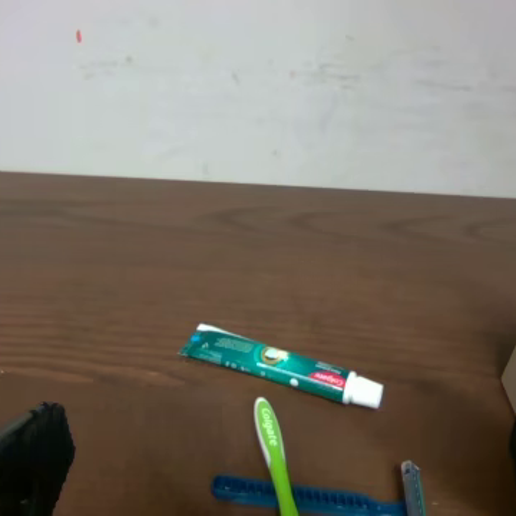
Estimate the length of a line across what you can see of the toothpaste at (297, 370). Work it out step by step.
Actual size ≈ 14.0 cm
Endpoints: (191, 339), (381, 395)
Apparent size = √((381 - 191)² + (395 - 339)²) = 198 px
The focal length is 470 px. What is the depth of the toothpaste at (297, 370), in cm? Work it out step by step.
Distance from the camera = focal length × actual size / apparent size = 470 × 14.0 / 198 = 33.2 cm
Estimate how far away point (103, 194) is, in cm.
55.8
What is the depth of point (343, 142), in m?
0.589
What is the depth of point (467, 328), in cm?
39.2
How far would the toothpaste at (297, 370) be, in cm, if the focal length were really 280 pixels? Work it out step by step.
Distance from the camera = focal length × actual size / apparent size = 280 × 14.0 / 198 = 19.8 cm
